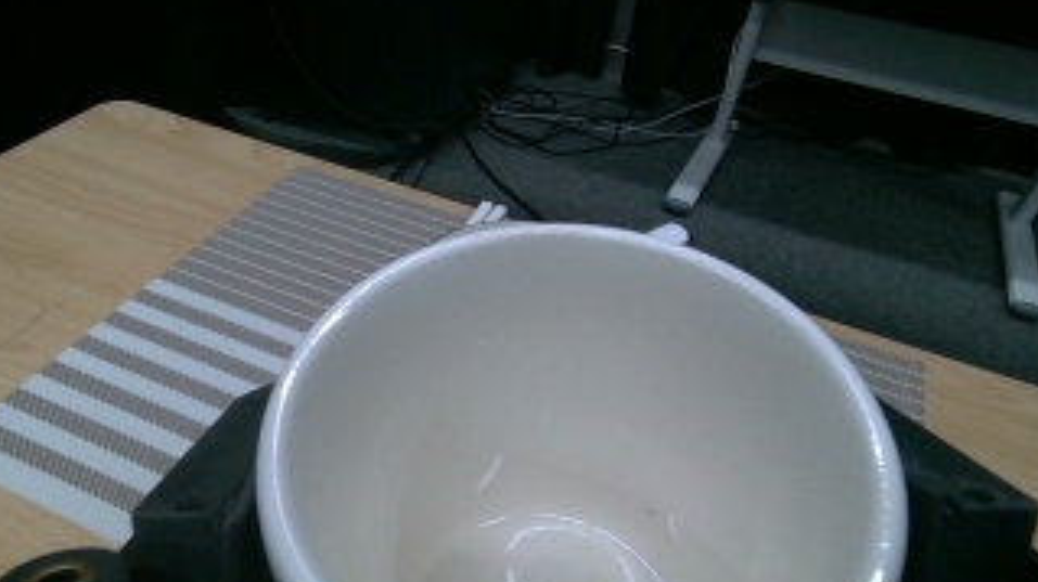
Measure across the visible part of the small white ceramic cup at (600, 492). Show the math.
Physical size ≈ 6.4 cm
Opposite edges: (258, 492), (902, 492)
Size in pixels = 902 - 258 = 644 px
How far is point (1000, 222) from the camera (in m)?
1.763
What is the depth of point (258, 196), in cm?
50.1
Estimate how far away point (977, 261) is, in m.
1.679
